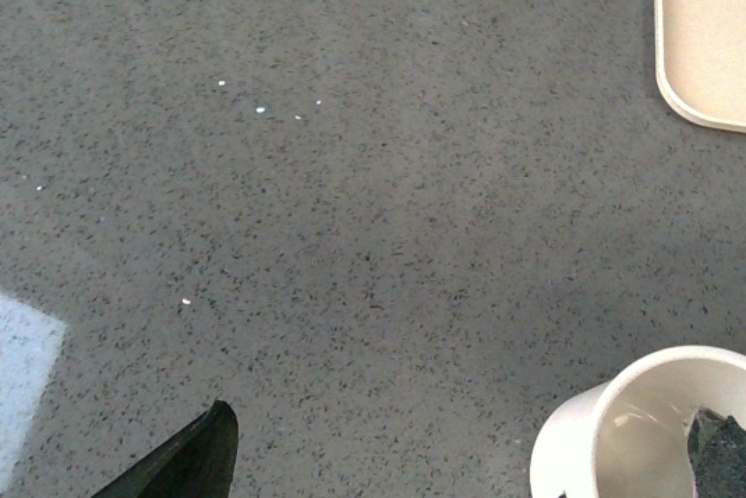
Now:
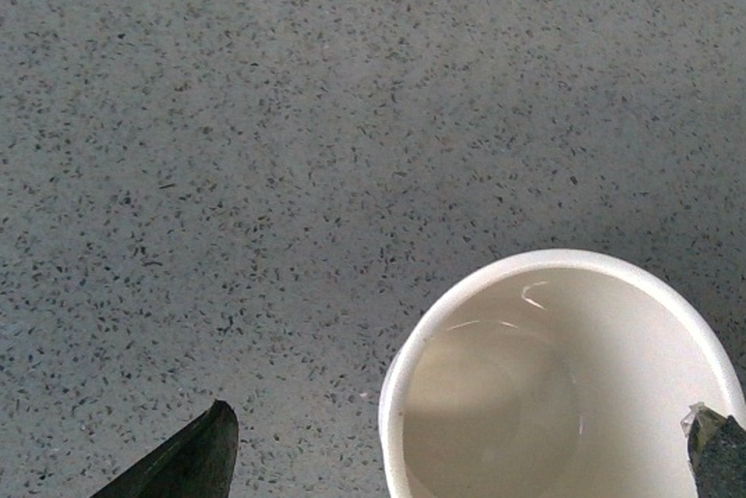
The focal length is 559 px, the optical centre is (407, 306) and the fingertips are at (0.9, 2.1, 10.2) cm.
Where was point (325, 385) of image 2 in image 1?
[489, 427]
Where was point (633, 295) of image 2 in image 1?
out of view
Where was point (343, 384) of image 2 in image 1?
[503, 429]
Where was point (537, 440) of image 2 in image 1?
out of view
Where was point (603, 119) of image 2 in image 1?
[733, 267]
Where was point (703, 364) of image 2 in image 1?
out of view
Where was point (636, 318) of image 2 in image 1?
out of view
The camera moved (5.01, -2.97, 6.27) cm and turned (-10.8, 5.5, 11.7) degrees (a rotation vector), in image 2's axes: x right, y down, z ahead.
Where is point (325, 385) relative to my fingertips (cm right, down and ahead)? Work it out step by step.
Same point in image 1: (489, 427)
Lens distortion: small
Without the rotation = (489, 427) rotated by (10.8, -5.5, -11.7) degrees = (445, 307)
Parallax in x = 445 − 325 = 120 px
Pixels from centre = 445 − 407 = 38 px
Depth = (focal length × move right − pixels from centre × move ahead) ÷ parallax = (559 × 5.01 − 38 × 6.27) ÷ 120 = (2800.59 − 238.26) ÷ 120 = 2562.33 ÷ 120 = 21.4 cm
Right of the camera = (x − centre x) × depth ÷ focal length = (325 − 407) × 21.4 ÷ 559 = -3.1 cm
Down from the camera = (y − centre y) × depth ÷ focal length = (385 − 306) × 21.4 ÷ 559 = 3.0 cm
Offset = (right, down, depth) − fingertips = (-3.1, 3.0, 21.4) − (0.9, 2.1, 10.2) = (-4.0, 0.9, 11.2) cm
Between the fingers? no
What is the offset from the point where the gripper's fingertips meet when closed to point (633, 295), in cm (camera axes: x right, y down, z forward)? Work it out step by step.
Same point in image 1: out of view, so can't triangulate
Estimated depth ≈ 14.4 cm
Right of the camera = (x − centre x) × depth ÷ focal length = (633 − 407) × 14.4 ÷ 559 = 5.8 cm
Down from the camera = (y − centre y) × depth ÷ focal length = (295 − 306) × 14.4 ÷ 559 = -0.3 cm
Offset = (right, down, depth) − fingertips = (5.8, -0.3, 14.4) − (0.9, 2.1, 10.2) = (4.9, -2.4, 4.2) cm
Between the fingers? no
